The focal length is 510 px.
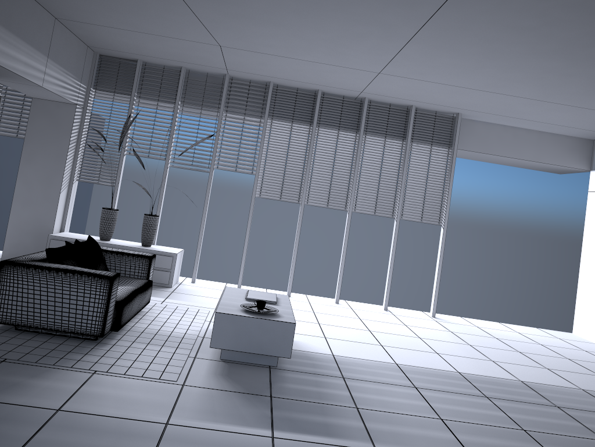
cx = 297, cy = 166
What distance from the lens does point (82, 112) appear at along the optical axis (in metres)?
7.32

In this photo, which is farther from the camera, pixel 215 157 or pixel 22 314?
pixel 215 157

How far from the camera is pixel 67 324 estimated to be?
3983 mm

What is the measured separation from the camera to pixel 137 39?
6.43m

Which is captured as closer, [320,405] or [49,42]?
[320,405]

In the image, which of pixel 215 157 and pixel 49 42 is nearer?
pixel 49 42

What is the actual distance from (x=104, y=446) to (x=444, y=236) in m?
5.94

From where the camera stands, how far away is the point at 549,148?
812 cm

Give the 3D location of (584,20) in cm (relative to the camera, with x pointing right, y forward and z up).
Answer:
(220, 393, 112)

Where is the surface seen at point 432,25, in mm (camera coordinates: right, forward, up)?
(1186, 4496, 1237)

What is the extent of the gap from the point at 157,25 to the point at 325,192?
3.38m

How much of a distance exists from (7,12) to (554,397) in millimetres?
6212

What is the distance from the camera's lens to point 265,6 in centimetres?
466

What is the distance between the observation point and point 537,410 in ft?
13.4

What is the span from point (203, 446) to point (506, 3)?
11.8 ft

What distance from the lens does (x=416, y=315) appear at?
24.4ft

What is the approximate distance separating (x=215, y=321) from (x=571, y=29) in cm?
369

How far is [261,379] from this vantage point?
3835 millimetres

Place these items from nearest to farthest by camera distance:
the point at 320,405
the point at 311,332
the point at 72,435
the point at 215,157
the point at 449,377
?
the point at 72,435 < the point at 320,405 < the point at 449,377 < the point at 311,332 < the point at 215,157

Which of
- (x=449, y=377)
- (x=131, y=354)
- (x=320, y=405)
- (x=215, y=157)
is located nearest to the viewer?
(x=320, y=405)

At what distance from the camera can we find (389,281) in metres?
7.49

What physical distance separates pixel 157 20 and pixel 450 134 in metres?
4.61

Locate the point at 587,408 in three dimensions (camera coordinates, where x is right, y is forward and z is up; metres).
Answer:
(2.45, 4.33, -2.05)
